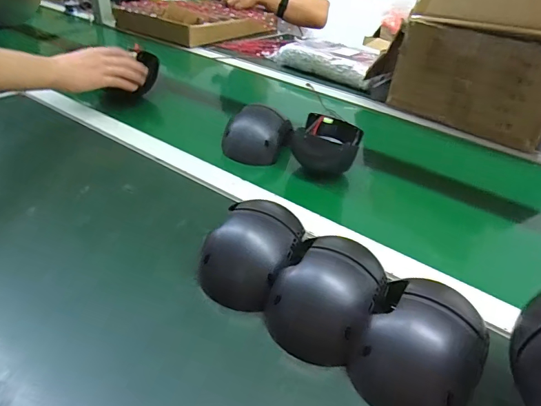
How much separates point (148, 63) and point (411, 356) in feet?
2.288

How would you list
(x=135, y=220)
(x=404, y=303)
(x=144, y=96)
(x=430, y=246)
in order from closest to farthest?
(x=404, y=303)
(x=135, y=220)
(x=144, y=96)
(x=430, y=246)

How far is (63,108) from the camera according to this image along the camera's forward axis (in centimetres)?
67.4

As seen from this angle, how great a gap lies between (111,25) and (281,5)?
0.533m

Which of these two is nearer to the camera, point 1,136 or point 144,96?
point 1,136

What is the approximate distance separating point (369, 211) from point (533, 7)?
507 millimetres

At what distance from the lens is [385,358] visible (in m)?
0.313

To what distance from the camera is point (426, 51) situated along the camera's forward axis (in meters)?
0.743

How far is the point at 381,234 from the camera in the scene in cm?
97.1

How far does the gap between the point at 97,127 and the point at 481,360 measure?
61.6cm

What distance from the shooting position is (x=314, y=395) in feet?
1.058

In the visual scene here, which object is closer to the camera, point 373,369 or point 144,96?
point 373,369

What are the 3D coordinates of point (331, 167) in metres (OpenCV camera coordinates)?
(0.088, -0.051, 0.561)

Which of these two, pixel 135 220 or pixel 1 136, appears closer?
pixel 135 220

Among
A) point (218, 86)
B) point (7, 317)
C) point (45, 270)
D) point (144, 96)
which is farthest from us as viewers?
point (218, 86)

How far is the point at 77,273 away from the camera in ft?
1.289

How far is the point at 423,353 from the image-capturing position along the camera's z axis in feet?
0.999

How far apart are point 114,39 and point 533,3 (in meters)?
1.087

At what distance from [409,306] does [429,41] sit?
600 millimetres

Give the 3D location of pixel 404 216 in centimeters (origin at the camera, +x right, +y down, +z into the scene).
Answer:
(31.7, 3.3, 93.2)

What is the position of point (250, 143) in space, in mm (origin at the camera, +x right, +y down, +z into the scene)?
(-30, -88, 588)

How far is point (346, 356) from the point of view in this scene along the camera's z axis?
328 millimetres

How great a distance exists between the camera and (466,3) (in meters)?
0.680
